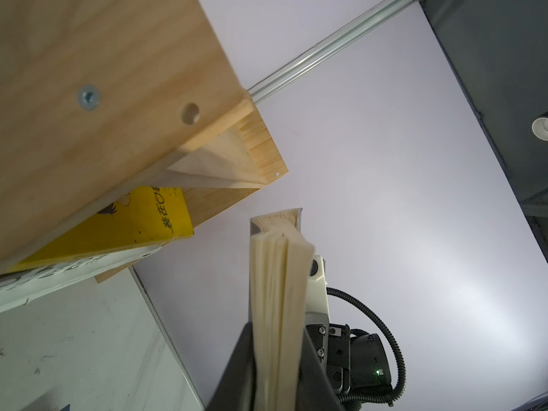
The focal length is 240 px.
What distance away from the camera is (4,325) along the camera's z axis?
14.33 inches

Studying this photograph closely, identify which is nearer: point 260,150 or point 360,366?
point 360,366

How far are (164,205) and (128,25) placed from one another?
0.216m

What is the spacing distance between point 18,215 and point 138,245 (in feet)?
0.422

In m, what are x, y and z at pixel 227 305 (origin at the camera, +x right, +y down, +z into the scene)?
(-0.133, 0.267, 0.683)

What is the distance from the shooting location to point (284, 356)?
0.077m

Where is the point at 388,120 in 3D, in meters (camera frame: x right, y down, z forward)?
(0.291, -0.202, 0.597)

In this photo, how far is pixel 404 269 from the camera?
0.622m

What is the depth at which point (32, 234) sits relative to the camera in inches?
4.12

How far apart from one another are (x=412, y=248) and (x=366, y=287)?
0.500 ft

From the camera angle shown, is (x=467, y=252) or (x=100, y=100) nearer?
(x=100, y=100)

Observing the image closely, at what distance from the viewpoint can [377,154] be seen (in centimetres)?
60.7

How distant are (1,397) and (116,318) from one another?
20.8 centimetres

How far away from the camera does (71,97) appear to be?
98 millimetres

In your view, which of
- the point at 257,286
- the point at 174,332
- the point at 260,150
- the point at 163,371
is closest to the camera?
the point at 257,286

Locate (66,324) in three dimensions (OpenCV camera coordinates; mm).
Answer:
(-381, 204, 441)

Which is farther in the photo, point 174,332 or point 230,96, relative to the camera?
point 174,332

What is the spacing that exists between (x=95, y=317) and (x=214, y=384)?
0.391 m

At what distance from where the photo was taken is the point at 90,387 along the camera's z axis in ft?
1.413

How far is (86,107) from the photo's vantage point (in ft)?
0.321

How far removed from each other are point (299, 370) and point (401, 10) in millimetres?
761

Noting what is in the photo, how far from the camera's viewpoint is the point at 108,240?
19.3 cm

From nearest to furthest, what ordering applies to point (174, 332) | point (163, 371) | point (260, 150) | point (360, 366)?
point (360, 366) < point (260, 150) < point (163, 371) < point (174, 332)
